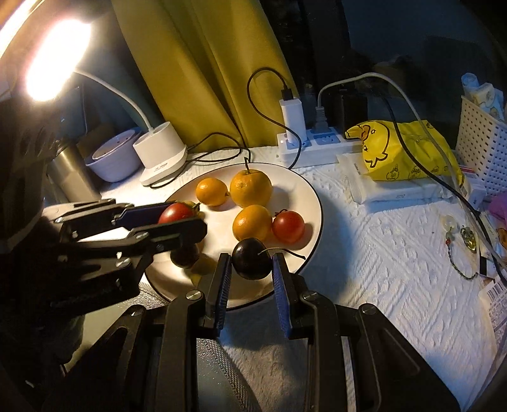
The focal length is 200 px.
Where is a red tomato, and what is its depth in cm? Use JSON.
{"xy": [287, 223], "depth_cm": 15.6}
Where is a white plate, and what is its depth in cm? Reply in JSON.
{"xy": [293, 193], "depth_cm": 19.8}
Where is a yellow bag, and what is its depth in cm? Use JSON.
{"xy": [384, 156], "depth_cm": 15.8}
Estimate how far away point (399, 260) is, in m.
0.13
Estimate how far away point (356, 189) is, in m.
0.18
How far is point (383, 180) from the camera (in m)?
0.17
